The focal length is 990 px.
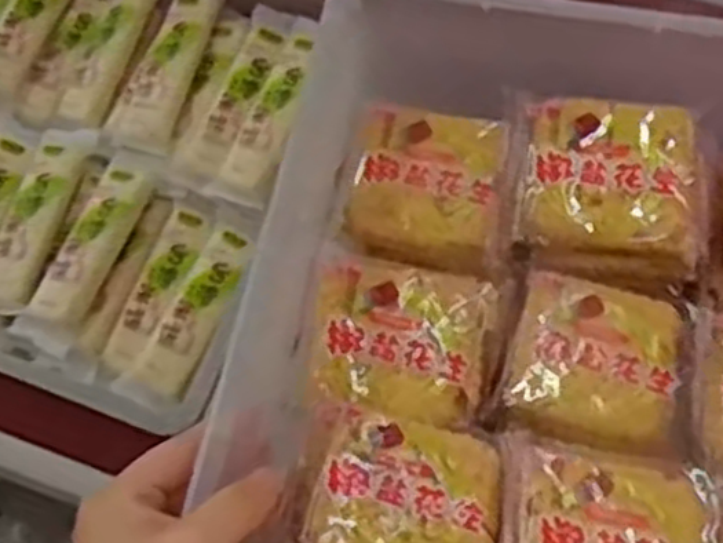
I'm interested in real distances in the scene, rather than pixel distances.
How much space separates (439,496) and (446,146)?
171 millimetres

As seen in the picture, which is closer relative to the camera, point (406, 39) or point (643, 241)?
point (643, 241)

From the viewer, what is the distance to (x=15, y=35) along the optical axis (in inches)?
24.83

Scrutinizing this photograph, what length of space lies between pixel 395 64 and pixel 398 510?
0.23 metres

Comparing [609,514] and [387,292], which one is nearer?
[609,514]

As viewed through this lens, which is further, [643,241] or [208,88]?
[208,88]

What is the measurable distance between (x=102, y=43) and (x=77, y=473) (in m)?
0.28

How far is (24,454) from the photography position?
635 mm

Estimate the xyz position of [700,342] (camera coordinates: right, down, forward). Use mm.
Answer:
(148, 31, 437)

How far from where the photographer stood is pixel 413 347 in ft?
1.44

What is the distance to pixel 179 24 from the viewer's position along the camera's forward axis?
2.064 ft

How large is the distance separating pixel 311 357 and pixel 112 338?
179 millimetres

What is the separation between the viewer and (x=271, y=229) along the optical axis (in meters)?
0.41

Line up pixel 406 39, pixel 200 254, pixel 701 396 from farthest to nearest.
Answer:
1. pixel 200 254
2. pixel 406 39
3. pixel 701 396

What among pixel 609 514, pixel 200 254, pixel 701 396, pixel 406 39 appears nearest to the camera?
pixel 609 514

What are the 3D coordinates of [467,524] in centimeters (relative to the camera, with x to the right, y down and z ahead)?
(4.2, 9.9, 39.0)

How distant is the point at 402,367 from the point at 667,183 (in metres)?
0.15

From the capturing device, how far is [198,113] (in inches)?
24.15

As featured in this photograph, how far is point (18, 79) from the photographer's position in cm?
62.9

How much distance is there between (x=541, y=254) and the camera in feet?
1.52

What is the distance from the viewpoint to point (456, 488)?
1.318ft

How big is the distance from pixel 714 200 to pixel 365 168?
16.1 cm

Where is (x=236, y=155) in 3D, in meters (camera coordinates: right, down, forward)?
(-0.074, -0.068, 0.578)
